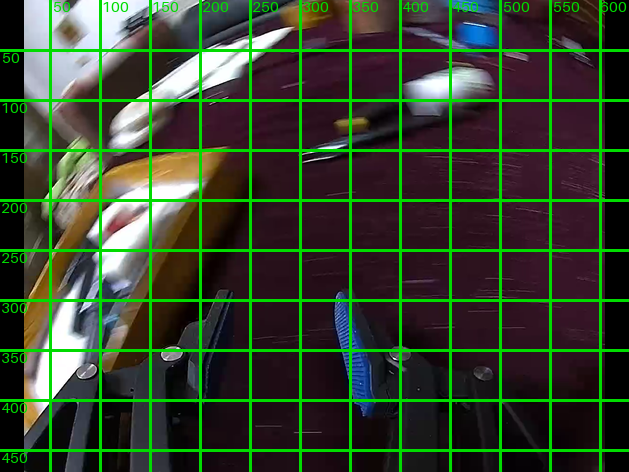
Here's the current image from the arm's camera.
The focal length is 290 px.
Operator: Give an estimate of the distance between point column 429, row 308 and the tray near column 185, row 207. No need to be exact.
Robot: about 18 cm
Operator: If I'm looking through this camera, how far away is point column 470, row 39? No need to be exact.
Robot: about 25 cm
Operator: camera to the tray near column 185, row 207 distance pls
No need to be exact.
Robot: about 20 cm
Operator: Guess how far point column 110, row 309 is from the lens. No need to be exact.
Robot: about 21 cm
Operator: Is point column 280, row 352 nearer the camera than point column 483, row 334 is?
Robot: no
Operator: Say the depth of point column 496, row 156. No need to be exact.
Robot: about 17 cm
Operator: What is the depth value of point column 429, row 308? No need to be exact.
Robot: about 14 cm
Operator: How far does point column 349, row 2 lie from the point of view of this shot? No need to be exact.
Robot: about 31 cm
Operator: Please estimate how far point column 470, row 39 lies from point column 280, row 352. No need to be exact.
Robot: about 37 cm
